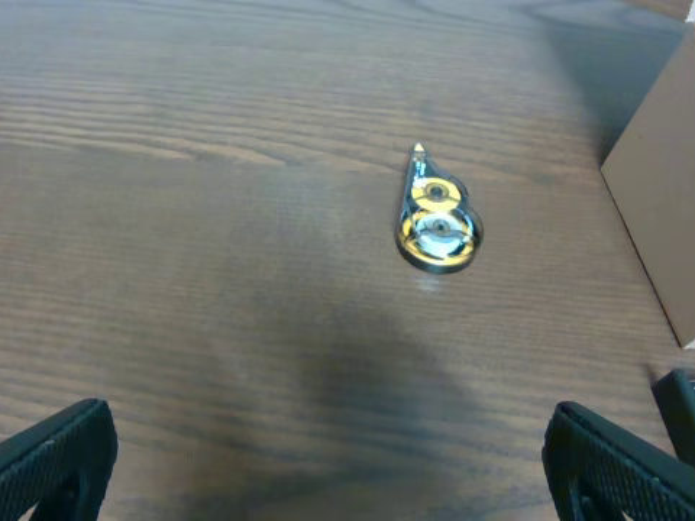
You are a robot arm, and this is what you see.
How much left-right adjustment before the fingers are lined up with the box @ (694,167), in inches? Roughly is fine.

7 inches to the right

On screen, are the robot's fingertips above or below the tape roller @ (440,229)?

below

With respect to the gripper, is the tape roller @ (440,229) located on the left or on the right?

right

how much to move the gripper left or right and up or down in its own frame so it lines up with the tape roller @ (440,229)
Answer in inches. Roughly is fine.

2 inches to the right, 1 inch down

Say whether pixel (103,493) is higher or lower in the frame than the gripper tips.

lower

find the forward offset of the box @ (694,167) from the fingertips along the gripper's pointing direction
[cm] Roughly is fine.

15 centimeters

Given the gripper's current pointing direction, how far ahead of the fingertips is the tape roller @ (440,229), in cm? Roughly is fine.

17 centimeters

